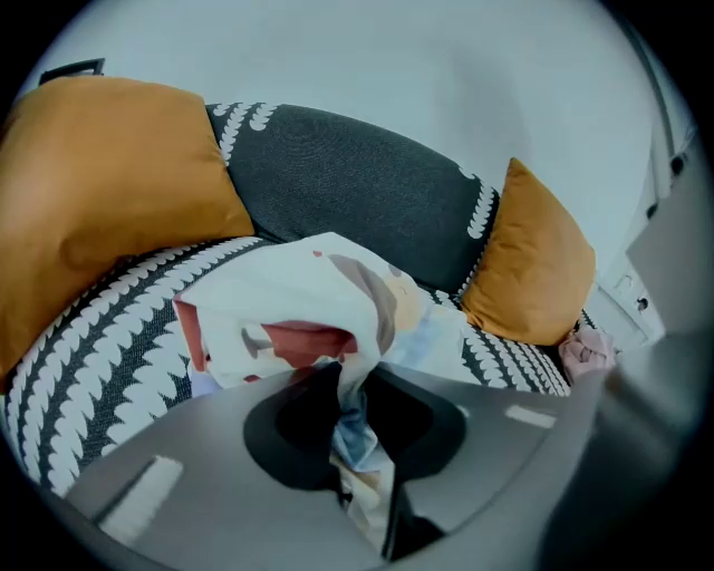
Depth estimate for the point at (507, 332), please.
That's 28.3 cm.
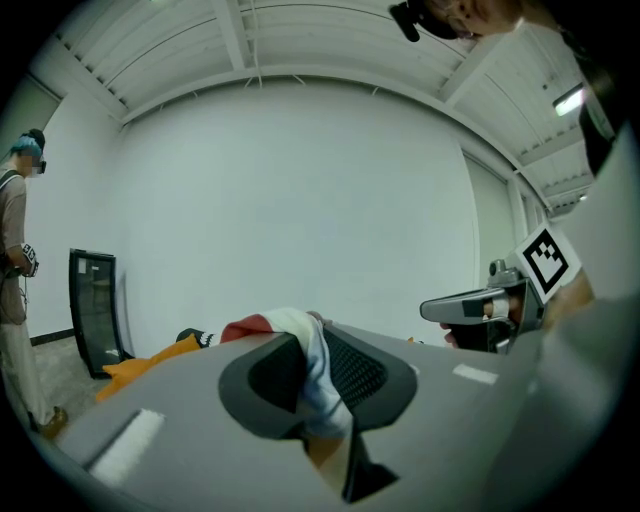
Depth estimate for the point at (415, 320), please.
That's 84.8 cm.
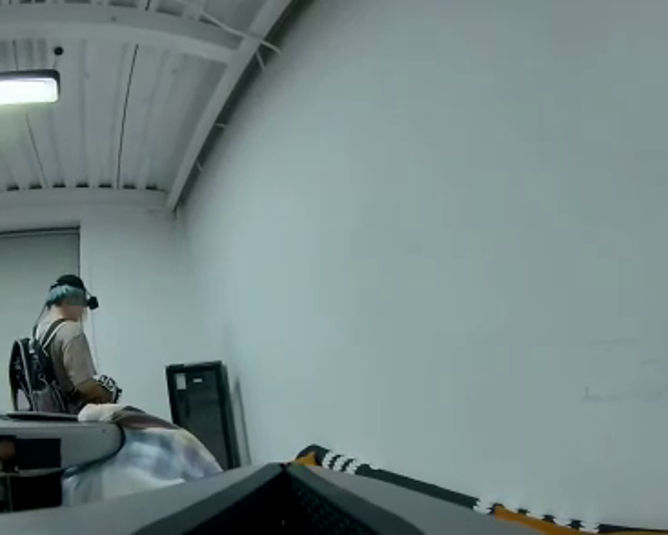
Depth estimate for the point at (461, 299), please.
That's 68.3 cm.
